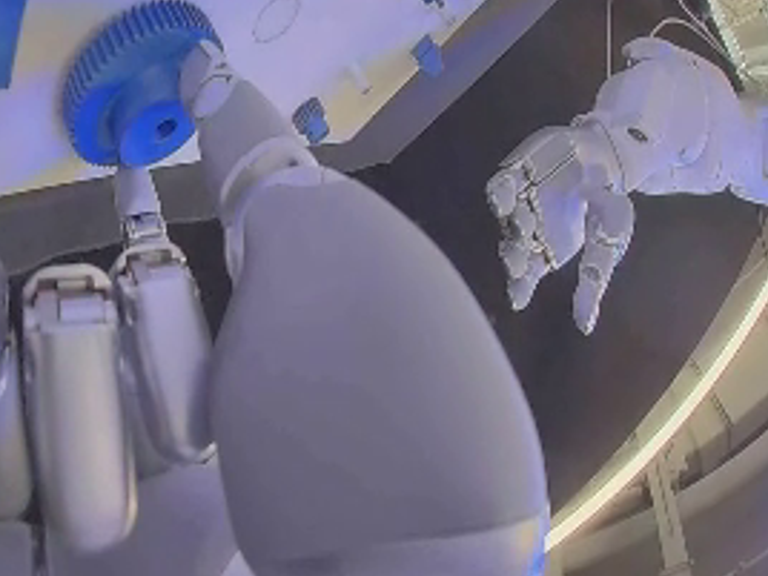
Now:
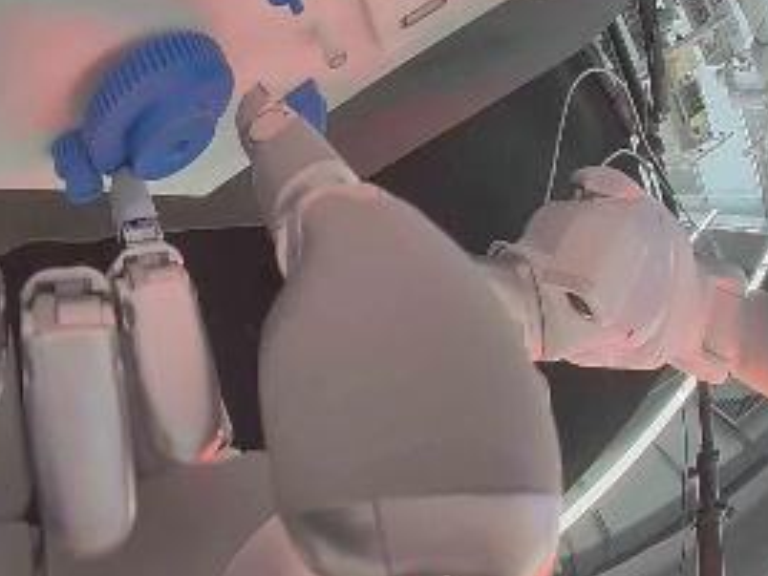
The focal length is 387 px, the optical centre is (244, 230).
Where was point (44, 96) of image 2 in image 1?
[303, 76]
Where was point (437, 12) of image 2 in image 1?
out of view
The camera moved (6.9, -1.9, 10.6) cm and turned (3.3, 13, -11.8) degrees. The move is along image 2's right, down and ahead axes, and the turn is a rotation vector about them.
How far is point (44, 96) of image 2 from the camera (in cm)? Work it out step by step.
In image 1: (303, 76)
Lens distortion: too large to triangulate
Estimated depth ≈ 12.5 cm
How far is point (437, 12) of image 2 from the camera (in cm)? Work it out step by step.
In image 1: out of view, so can't triangulate
Estimated depth ≈ 17.6 cm
